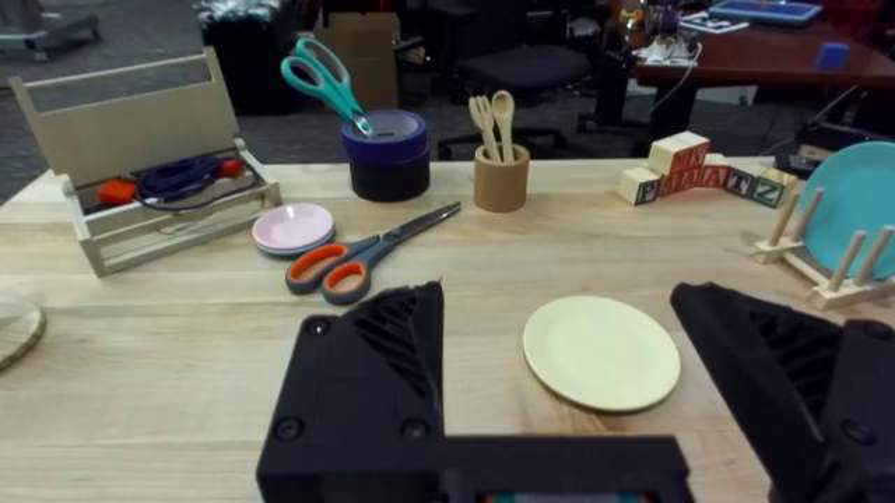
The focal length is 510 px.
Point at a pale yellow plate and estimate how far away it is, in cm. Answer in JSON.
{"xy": [602, 354], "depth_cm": 38.6}
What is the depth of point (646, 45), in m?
1.40
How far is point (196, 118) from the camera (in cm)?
57.0
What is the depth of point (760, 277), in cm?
46.6
